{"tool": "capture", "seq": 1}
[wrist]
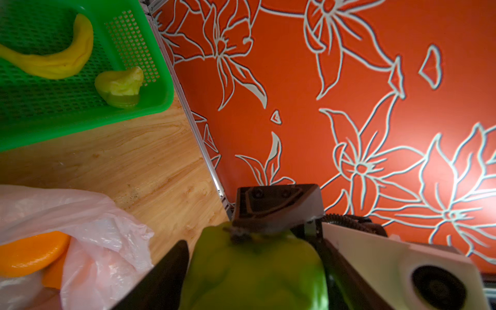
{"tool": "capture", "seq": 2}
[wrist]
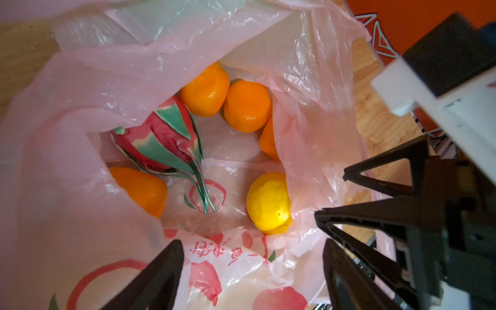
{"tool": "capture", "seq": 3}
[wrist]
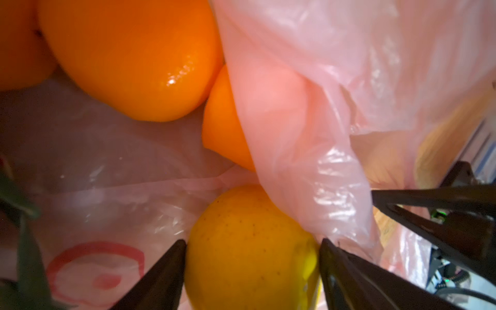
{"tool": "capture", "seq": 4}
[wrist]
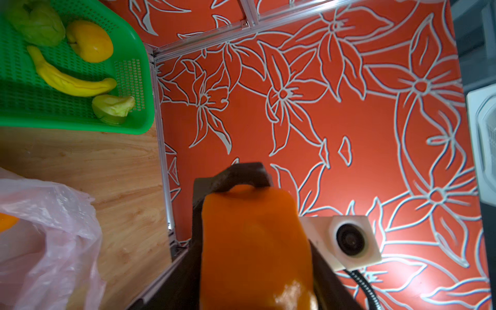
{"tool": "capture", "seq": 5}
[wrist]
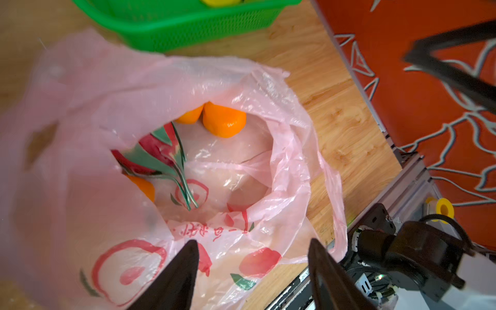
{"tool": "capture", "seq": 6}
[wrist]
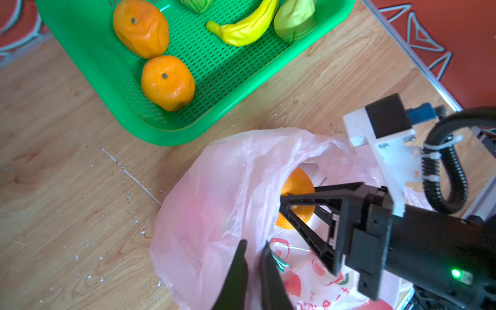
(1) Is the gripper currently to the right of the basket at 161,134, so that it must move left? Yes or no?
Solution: Yes.
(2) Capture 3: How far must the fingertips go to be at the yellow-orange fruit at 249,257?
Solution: The yellow-orange fruit at 249,257 is 2.2 cm away.
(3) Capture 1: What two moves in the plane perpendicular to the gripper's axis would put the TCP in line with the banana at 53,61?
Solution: Jog 30.4 cm to the left and 8.0 cm up.
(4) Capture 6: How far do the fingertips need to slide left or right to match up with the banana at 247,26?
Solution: Something like 0.4 cm to the left.
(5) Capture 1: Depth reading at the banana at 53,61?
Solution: It's roughly 26.9 cm from the lens.
